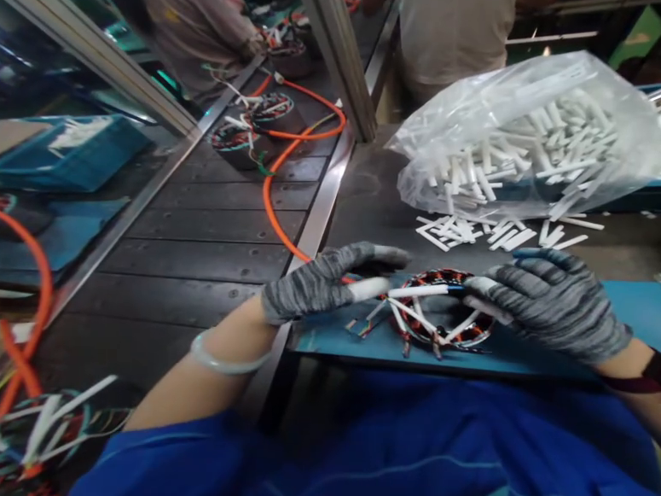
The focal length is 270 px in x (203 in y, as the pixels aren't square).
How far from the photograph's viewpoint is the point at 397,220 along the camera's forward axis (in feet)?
1.557

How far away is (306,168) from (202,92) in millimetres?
1212

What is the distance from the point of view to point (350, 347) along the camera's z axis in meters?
0.379

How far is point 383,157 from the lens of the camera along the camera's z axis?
1.931 feet

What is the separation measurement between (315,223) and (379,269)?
9.99 inches

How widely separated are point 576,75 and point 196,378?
52.1 centimetres

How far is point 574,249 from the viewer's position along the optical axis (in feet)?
1.110

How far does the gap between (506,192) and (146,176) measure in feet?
3.036

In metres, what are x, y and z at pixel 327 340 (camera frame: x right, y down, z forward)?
(-0.002, 0.176, 0.391)

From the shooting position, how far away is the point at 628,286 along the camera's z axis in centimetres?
29.6

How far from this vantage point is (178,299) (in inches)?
22.51

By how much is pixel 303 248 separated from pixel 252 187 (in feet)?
0.888

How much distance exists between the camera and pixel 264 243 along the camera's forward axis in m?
0.567

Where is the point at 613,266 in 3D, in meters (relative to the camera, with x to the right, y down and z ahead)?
(0.409, 0.035, 0.311)

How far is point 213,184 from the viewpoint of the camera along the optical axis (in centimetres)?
74.5

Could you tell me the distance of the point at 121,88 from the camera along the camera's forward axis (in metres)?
0.764

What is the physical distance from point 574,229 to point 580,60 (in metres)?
0.292

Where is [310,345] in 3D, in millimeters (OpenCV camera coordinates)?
(-26, 186, 400)
